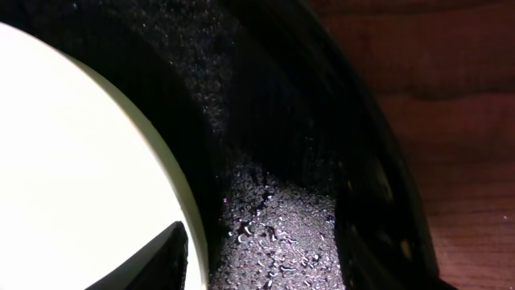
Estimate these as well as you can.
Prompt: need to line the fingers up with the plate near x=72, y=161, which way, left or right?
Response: left

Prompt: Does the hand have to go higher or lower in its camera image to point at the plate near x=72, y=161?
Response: up

